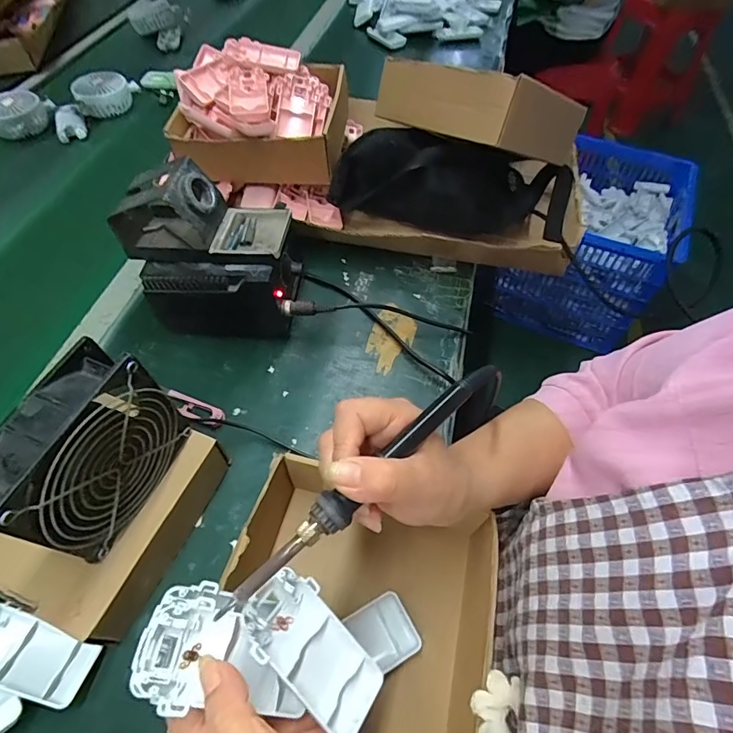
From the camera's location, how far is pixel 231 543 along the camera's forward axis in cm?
39.1

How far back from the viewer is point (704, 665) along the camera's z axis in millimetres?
182

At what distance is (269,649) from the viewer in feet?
0.845

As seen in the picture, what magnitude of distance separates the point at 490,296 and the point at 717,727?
1.308 m

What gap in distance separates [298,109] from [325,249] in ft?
0.579

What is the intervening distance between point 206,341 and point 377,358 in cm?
19.5

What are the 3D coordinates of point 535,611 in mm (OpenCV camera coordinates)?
(102, 147, 270)

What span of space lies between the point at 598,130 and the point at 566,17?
64.9 centimetres

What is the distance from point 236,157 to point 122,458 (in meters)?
0.421

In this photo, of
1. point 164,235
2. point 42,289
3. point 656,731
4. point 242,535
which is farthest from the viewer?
point 42,289

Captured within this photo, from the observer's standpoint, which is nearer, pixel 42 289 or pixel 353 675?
pixel 353 675

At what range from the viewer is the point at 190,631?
254 millimetres

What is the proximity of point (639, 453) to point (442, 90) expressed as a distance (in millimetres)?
448

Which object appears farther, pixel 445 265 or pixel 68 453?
pixel 445 265

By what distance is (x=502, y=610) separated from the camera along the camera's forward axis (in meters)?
0.337

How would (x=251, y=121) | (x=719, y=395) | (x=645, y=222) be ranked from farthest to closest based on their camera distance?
(x=645, y=222) → (x=251, y=121) → (x=719, y=395)

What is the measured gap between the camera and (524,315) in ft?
4.637

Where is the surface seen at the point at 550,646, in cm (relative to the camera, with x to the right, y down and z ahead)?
(10.2, 15.6, 25.0)

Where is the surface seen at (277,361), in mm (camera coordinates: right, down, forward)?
(-99, -6, 500)

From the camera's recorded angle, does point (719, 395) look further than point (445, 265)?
No

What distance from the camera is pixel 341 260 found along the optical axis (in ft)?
1.939

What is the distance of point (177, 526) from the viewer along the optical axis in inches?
15.11

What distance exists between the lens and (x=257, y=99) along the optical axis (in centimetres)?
55.6
